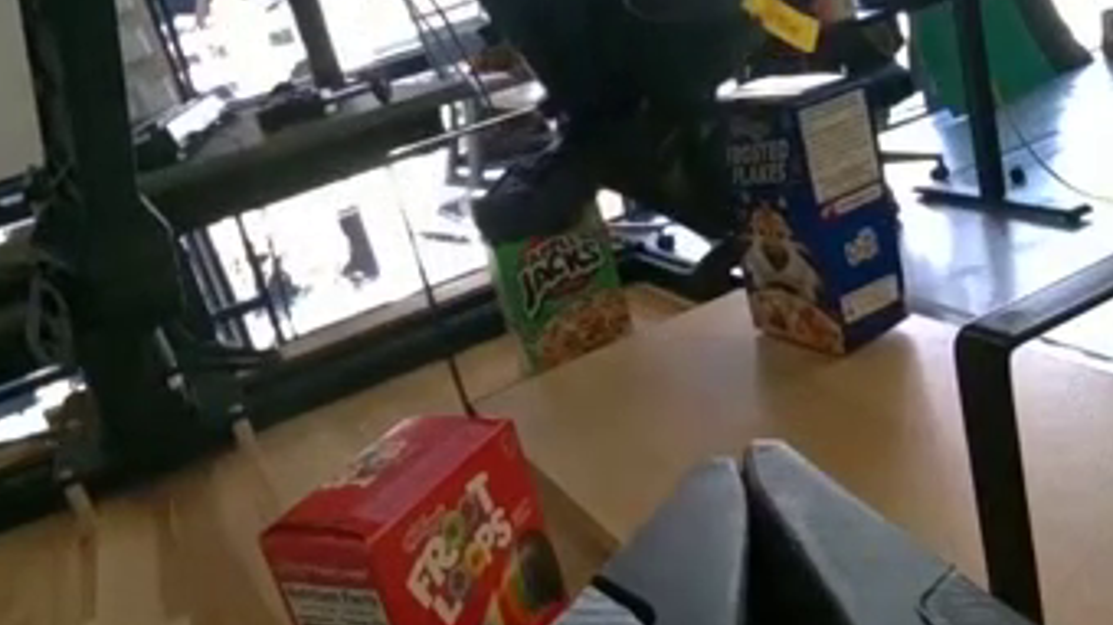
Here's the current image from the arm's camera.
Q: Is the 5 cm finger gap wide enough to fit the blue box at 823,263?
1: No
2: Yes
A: 1
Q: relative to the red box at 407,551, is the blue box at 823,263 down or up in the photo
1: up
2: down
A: 1
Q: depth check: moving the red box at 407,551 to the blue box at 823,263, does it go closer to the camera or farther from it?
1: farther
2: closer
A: 1
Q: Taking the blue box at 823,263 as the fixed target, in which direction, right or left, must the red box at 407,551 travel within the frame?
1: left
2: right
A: 2
